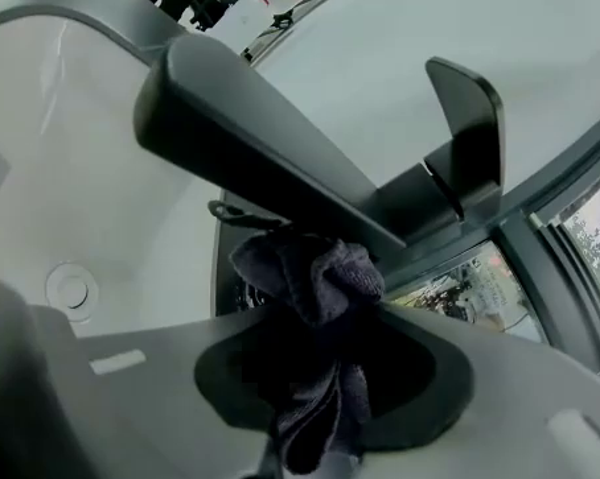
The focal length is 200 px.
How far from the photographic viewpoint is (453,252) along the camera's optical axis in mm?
387

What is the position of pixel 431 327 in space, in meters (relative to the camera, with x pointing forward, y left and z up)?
(0.066, -0.049, -0.037)

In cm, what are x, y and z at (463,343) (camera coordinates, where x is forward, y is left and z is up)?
(5.2, -5.2, -3.8)

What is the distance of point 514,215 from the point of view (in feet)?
0.89

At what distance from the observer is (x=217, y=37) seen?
36.49 inches

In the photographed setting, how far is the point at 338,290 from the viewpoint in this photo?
9.9cm

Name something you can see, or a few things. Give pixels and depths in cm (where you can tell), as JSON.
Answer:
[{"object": "drain", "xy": [72, 287]}, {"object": "flat lever handle", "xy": [469, 132]}, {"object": "spout", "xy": [250, 152]}, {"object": "dark cloth", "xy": [307, 277], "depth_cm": 9.9}]

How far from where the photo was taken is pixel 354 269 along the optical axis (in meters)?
0.10

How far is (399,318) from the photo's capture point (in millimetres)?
80

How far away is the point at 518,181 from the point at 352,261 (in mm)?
422

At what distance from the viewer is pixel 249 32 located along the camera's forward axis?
0.92m

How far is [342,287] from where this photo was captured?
98 millimetres
